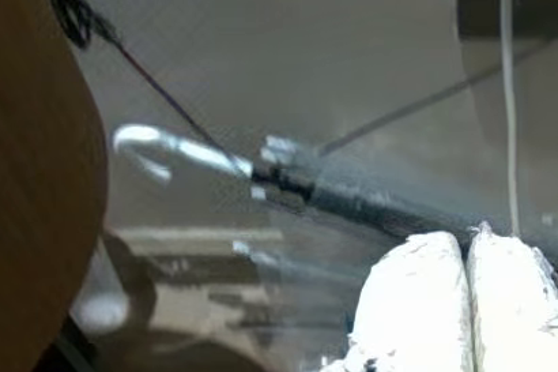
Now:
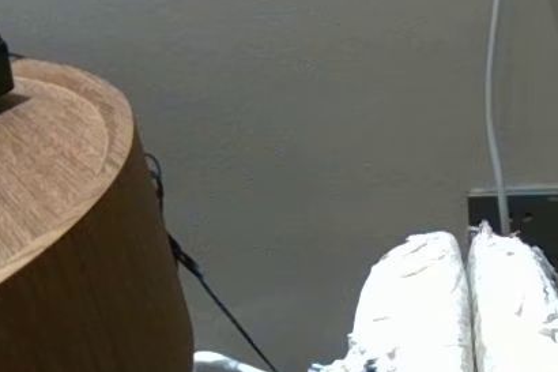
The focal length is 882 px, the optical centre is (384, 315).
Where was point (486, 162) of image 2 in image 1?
out of view
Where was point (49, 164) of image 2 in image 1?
out of view
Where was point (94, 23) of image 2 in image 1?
out of view
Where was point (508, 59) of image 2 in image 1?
out of view
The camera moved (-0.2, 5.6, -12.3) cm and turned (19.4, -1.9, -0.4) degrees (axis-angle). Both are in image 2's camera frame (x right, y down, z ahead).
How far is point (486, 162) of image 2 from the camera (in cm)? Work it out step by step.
Same point in image 1: out of view, so can't triangulate
Depth by eye ≈ 74.0 cm
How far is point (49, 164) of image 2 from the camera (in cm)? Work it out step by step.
Same point in image 1: out of view, so can't triangulate
Depth by eye ≈ 48.7 cm
